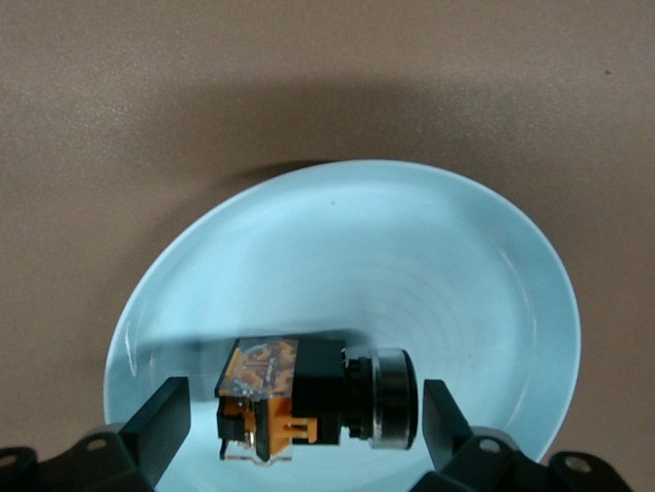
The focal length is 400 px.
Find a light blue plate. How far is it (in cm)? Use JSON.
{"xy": [376, 253], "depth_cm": 14.8}
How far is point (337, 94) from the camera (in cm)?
13.6
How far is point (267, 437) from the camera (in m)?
0.13
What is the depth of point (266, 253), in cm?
14.1
